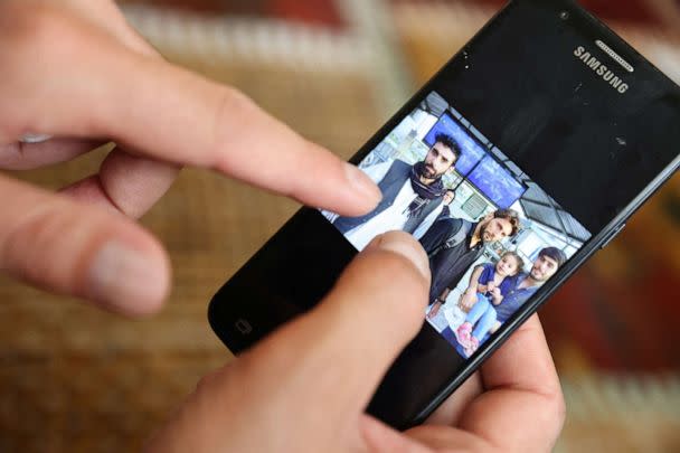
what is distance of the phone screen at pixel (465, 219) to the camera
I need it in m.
Roughly 0.293 m from the viewpoint.
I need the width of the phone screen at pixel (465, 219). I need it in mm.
Close to 57 mm.
